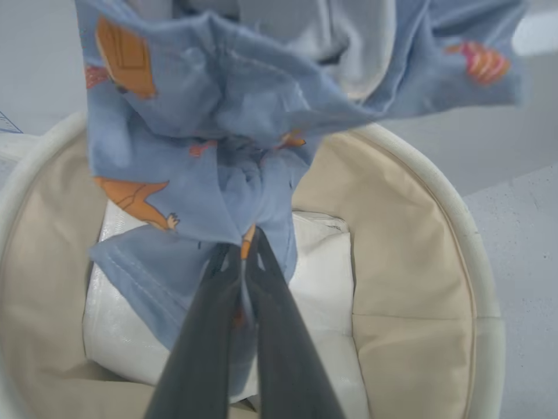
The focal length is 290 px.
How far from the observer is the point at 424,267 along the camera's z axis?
9.63 inches

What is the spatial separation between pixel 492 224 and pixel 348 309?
0.374 meters

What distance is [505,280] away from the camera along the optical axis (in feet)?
1.637

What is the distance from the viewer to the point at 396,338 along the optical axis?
0.249 meters

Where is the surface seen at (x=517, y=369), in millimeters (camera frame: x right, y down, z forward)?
(366, 246, 461)

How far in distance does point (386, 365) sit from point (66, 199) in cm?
28.3

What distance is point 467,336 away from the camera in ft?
0.670

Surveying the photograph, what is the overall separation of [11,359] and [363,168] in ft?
0.882

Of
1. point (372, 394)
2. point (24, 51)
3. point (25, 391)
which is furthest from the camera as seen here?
point (372, 394)

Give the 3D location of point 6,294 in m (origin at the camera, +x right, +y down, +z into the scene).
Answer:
(-0.154, 0.048, 0.147)

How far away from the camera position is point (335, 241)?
322 mm

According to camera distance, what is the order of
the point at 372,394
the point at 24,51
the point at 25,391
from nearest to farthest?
the point at 25,391
the point at 24,51
the point at 372,394

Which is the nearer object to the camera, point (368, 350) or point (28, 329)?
point (28, 329)

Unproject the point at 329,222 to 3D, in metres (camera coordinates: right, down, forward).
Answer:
(0.056, 0.016, 0.334)

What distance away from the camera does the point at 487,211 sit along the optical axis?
526 millimetres

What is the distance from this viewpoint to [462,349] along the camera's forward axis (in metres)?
0.203

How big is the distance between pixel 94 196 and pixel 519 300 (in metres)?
0.630

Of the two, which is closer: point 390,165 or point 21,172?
point 21,172

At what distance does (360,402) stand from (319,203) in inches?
7.39

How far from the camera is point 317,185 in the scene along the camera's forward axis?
293 mm

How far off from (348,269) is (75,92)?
31.2 cm

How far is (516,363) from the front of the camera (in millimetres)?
464
